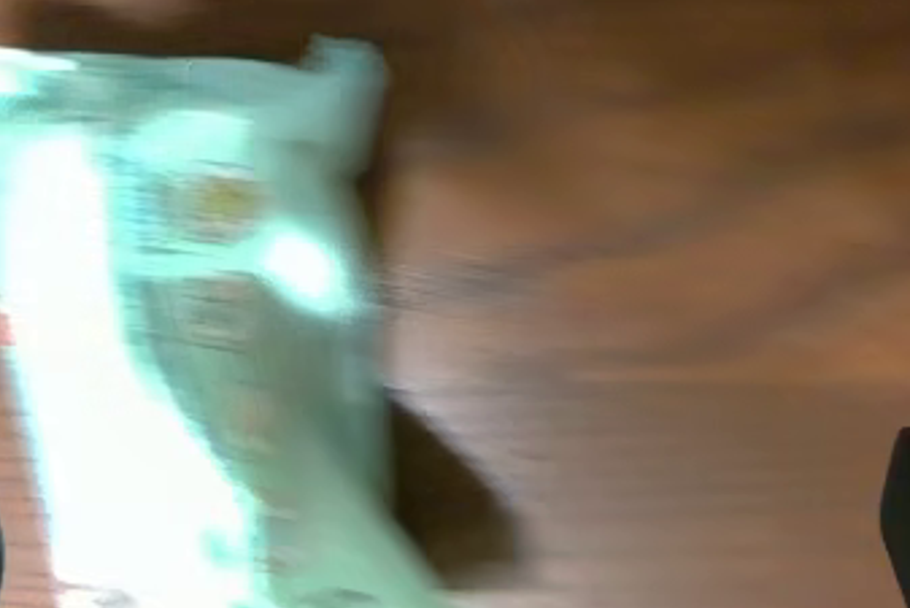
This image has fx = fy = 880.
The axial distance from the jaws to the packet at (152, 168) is 68 millimetres.
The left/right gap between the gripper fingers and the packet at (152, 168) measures 46 millimetres to the left.
